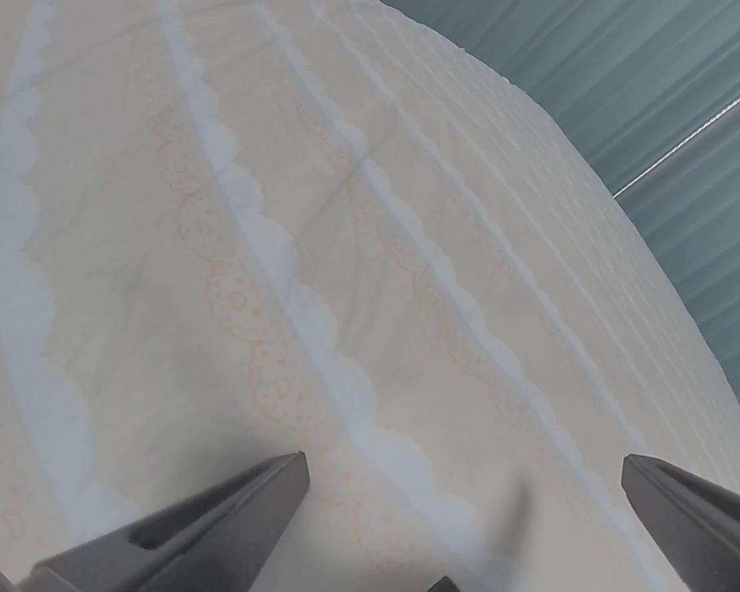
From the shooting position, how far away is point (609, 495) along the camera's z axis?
0.142 meters

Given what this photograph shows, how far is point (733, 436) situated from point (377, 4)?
979mm

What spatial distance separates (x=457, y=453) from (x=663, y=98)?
1.485 metres

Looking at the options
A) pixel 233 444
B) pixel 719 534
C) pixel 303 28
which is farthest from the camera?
pixel 303 28

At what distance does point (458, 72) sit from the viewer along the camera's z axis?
46.8 cm

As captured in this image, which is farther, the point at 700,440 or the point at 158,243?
the point at 700,440

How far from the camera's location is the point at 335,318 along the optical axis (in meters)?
0.123

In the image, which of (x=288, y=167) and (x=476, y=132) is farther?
(x=476, y=132)

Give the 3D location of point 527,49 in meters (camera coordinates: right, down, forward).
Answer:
(0.626, -1.097, 1.209)

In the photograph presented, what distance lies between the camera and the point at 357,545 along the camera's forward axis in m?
0.084

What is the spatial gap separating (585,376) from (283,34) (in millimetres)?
320

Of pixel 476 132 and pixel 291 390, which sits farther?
pixel 476 132

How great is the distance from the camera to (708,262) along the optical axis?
85.9 cm

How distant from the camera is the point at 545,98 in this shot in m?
1.207

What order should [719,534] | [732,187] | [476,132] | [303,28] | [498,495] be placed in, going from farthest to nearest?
[732,187] > [476,132] > [303,28] > [498,495] > [719,534]

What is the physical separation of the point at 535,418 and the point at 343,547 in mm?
108

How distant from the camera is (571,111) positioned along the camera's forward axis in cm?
113.6

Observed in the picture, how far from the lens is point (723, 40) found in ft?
2.059

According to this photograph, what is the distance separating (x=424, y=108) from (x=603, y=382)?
10.74 inches

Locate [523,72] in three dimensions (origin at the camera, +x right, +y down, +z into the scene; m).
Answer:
(0.620, -0.994, 1.253)

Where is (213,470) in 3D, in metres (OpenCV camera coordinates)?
(-0.040, 0.042, 0.079)

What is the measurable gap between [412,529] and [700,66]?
1580 millimetres

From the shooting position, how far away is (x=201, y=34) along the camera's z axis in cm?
16.8
